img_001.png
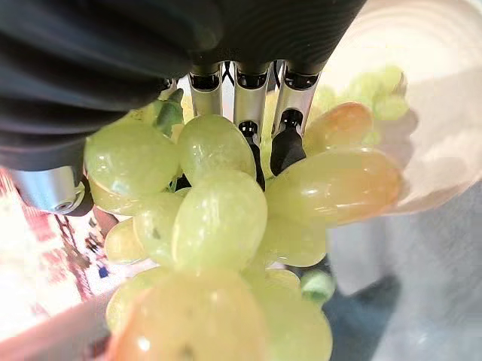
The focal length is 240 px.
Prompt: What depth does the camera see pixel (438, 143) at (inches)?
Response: ~7 inches

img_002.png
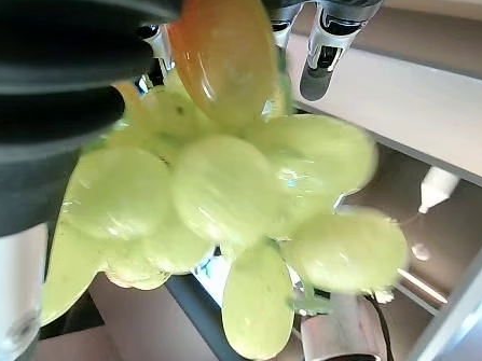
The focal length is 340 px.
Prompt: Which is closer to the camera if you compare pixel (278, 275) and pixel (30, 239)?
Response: pixel (30, 239)

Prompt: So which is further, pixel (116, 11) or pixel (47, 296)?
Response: pixel (47, 296)

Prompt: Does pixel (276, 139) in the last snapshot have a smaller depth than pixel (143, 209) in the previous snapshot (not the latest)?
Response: no

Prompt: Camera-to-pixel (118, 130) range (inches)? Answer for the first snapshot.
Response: ~3 inches

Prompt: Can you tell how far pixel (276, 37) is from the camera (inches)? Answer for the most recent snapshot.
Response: ~4 inches

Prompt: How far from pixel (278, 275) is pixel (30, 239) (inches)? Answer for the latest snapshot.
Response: ~3 inches

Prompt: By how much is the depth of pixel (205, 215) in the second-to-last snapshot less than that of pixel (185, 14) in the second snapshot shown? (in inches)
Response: 1 inch

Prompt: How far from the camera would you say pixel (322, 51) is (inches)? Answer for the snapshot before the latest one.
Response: ~3 inches

